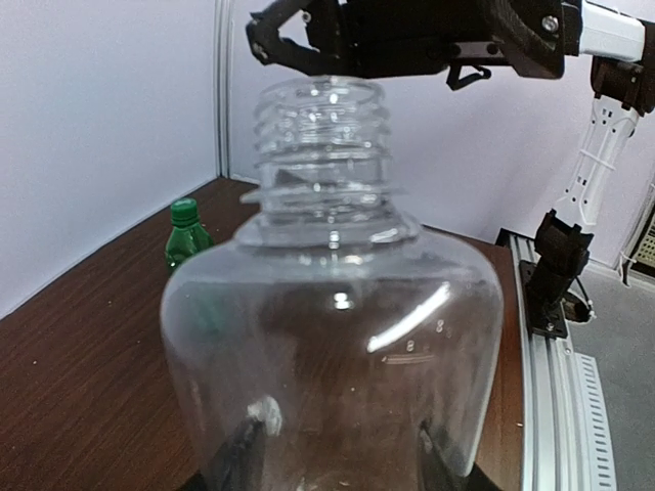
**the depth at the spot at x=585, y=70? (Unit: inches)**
Around 18.6 inches.

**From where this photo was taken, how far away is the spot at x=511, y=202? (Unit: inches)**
The depth is 26.2 inches.

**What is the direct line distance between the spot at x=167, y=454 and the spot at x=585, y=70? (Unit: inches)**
roughly 34.0 inches

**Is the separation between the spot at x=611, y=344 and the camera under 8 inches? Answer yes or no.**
no

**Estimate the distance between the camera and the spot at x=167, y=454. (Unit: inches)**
That's 10.3 inches.

